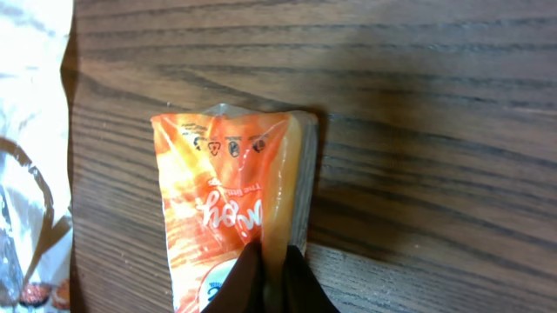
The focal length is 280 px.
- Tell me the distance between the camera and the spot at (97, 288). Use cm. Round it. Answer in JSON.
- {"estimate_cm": 15}
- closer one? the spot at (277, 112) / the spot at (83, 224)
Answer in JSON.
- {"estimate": "spot at (277, 112)"}
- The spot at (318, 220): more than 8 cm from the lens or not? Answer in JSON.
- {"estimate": true}
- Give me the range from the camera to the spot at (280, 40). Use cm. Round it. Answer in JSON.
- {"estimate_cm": 10}
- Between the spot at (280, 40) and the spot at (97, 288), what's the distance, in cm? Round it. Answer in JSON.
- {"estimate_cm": 16}
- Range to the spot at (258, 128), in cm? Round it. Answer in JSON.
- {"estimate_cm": 9}
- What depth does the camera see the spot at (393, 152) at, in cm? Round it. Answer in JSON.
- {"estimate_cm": 9}
